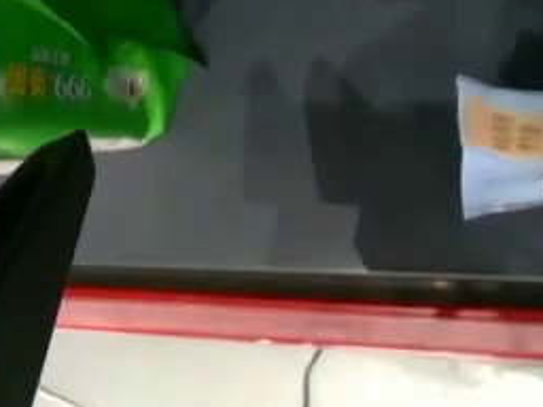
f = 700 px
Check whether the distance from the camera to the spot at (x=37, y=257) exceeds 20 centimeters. No.
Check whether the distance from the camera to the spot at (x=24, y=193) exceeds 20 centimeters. No.
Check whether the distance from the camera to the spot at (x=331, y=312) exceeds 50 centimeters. No.
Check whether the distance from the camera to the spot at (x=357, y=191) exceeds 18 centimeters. Yes.
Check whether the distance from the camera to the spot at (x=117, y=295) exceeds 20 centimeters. Yes.
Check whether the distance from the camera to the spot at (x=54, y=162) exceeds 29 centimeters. No.
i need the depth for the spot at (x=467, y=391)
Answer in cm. 110.5 centimeters.
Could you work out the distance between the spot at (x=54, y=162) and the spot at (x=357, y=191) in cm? 12.2 centimeters.
